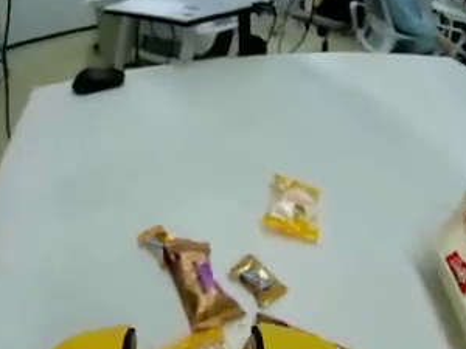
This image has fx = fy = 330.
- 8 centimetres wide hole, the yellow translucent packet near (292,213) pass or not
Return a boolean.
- true
